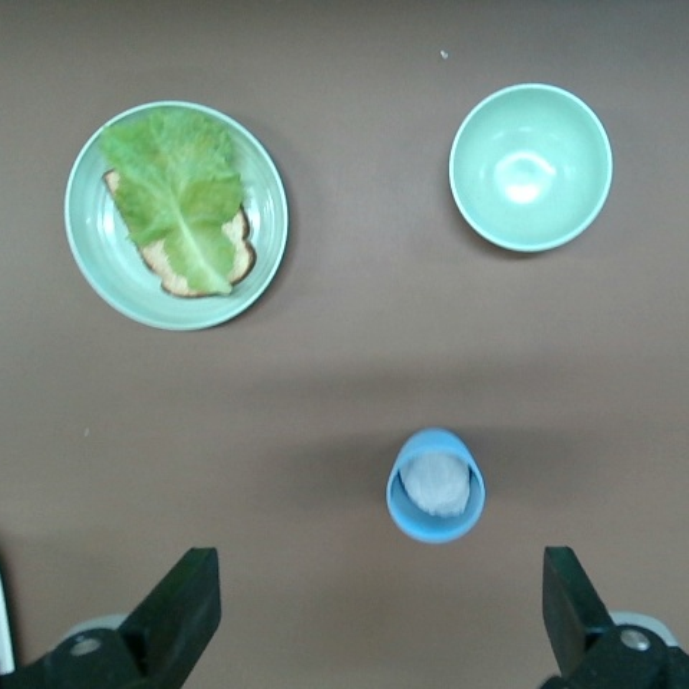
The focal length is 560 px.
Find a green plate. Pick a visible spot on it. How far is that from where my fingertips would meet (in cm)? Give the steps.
Where the fingertips would meet: pixel (383, 561), depth ≈ 16.4 cm
Green plate: pixel (108, 259), depth ≈ 51.2 cm
Forward = object depth - fingertip depth = 51.2 - 16.4 = 34.8 cm
Right of the fingertips ≈ -27.7 cm
Down from the fingertips ≈ -14.7 cm
Distance = sqrt(forward^2 + right^2 + down^2) = sqrt(34.8^2 + (-27.7)^2 + (-14.7)^2) = 46.8 cm
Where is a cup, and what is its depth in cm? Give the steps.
Location: (421, 524)
Opposite edges: (420, 540), (455, 435)
Size in the image = sqrt((455 - 420)^2 + (540 - 435)^2) = 111 px
Physical size ≈ 9.6 cm
Distance = focal length * physical size / size in the image = 560 * 9.6 / 111 = 48.4 cm
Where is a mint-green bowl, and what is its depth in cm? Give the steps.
Location: (530, 164)
Opposite edges: (531, 83), (531, 250)
Size in the image = 250 - 83 = 167 px
Physical size ≈ 13.6 cm
Distance = focal length * physical size / size in the image = 560 * 13.6 / 167 = 45.6 cm
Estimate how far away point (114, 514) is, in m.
0.557
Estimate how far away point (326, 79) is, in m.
0.502
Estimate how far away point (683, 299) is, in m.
0.525
